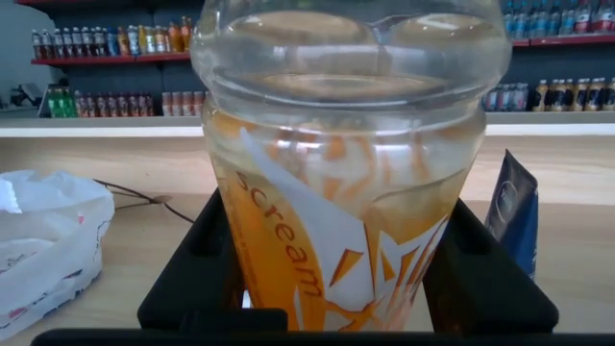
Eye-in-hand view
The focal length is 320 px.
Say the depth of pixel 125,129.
It's 59.2 centimeters away.

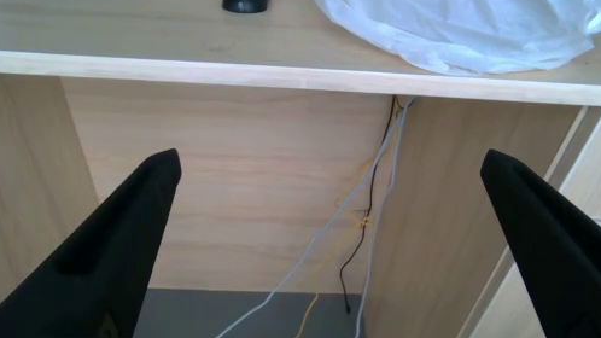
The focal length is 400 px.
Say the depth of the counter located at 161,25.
It's 38.5 centimeters away.

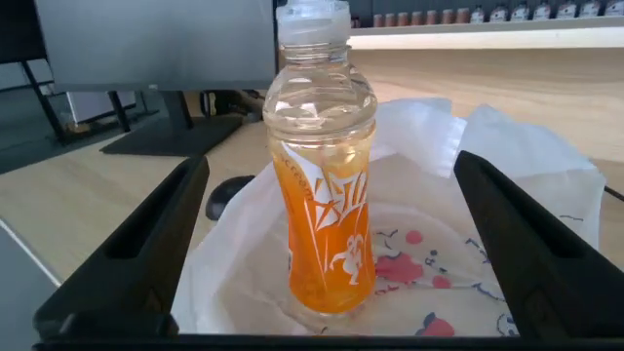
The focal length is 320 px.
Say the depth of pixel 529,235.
It's 8.1 centimeters away.

